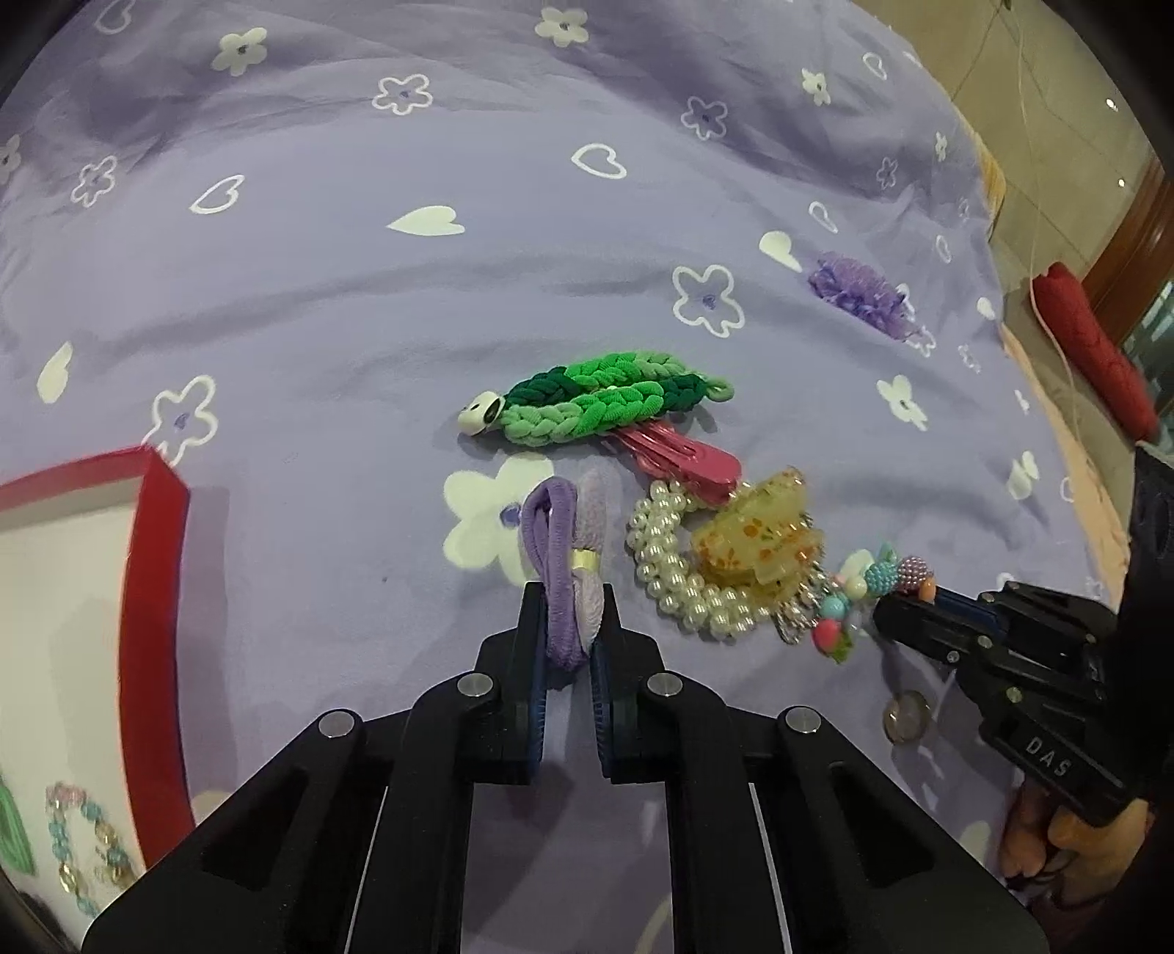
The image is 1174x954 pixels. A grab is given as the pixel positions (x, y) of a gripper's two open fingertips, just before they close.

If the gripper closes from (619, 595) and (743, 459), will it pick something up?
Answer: Yes

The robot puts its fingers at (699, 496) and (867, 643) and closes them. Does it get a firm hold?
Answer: No

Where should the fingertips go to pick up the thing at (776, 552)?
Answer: [[596, 557], [738, 405]]

